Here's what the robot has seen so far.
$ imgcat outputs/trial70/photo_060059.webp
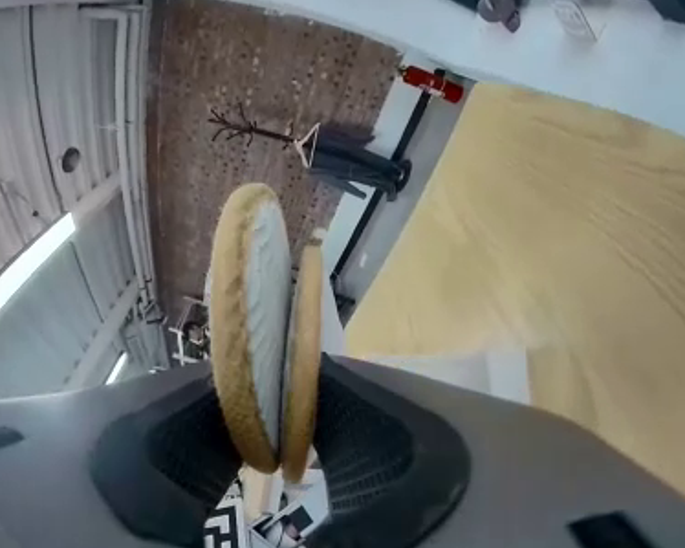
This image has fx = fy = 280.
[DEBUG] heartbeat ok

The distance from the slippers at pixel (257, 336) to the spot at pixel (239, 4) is 266 cm.
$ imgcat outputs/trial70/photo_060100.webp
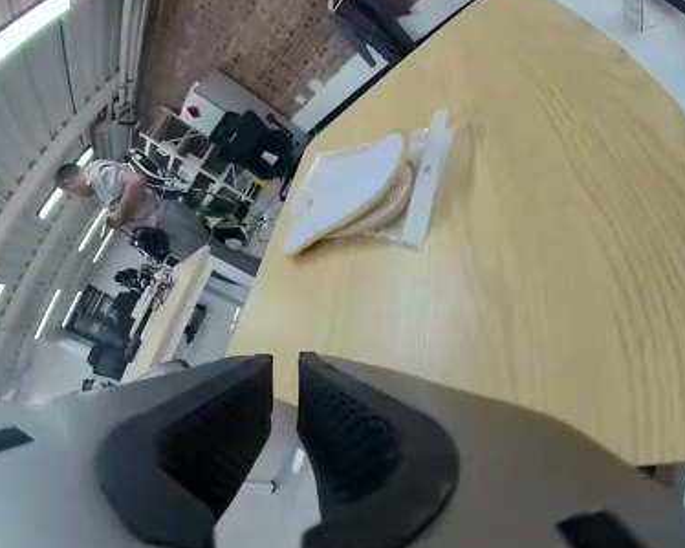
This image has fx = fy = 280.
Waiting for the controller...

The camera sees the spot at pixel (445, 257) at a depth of 24 cm.
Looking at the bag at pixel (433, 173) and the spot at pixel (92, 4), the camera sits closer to the bag at pixel (433, 173).
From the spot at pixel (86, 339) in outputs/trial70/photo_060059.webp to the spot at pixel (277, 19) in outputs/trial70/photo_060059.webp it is 432 cm.
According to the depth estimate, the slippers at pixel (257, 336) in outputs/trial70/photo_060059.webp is 8 cm from the camera.
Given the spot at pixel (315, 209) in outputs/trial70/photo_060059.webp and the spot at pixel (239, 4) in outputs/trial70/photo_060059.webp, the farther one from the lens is the spot at pixel (315, 209) in outputs/trial70/photo_060059.webp.
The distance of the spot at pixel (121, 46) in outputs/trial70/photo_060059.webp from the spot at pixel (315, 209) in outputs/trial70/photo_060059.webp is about 244 cm.
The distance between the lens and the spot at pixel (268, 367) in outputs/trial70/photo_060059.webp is 9 cm.
